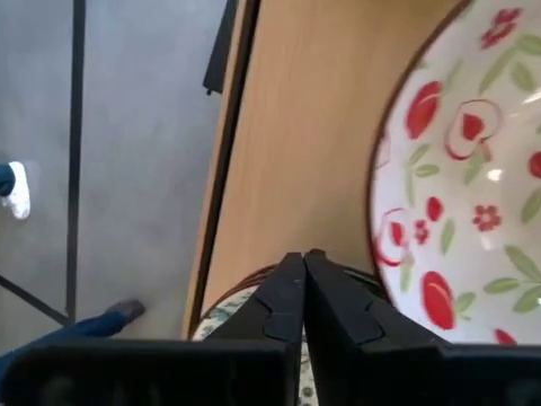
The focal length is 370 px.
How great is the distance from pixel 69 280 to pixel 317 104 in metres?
1.858

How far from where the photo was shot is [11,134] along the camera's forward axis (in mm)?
1706

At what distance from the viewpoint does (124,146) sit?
141.4 centimetres

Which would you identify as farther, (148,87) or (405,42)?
(148,87)

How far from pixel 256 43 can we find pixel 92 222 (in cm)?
157.2

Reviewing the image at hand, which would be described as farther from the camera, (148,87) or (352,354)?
(148,87)

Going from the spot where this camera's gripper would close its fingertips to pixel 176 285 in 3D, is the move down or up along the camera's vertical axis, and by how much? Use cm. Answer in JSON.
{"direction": "down", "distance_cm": 30.5}

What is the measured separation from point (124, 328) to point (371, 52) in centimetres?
170.4

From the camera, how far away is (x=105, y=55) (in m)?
1.375

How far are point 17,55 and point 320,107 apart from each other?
74.59 inches

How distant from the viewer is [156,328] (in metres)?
1.511

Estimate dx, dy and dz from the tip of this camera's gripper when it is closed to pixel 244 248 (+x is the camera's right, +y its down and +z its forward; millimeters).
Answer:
(-27, 9, 127)

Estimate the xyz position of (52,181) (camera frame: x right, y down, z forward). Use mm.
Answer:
(-993, -100, 1644)

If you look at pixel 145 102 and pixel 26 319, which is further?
pixel 26 319

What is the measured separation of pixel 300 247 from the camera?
220 millimetres

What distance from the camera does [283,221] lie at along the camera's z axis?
8.70 inches

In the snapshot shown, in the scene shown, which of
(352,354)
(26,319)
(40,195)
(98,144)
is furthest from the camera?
(26,319)

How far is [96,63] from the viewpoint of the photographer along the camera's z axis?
140.2 cm

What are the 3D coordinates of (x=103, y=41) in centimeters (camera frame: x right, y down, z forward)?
(-63.2, -61.0, 136.8)

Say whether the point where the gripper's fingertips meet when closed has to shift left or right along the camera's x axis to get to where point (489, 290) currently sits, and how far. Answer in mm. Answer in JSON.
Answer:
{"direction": "right", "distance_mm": 75}

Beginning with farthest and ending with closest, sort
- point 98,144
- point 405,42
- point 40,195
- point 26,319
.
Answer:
1. point 26,319
2. point 40,195
3. point 98,144
4. point 405,42

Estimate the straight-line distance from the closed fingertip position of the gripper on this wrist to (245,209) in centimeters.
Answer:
12.5

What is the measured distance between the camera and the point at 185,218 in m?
1.349

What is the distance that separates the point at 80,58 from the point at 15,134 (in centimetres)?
58.2

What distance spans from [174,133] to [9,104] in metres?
0.963

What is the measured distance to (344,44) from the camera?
0.605ft

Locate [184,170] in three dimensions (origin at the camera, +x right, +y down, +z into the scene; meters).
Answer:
(-0.312, -0.116, 1.317)
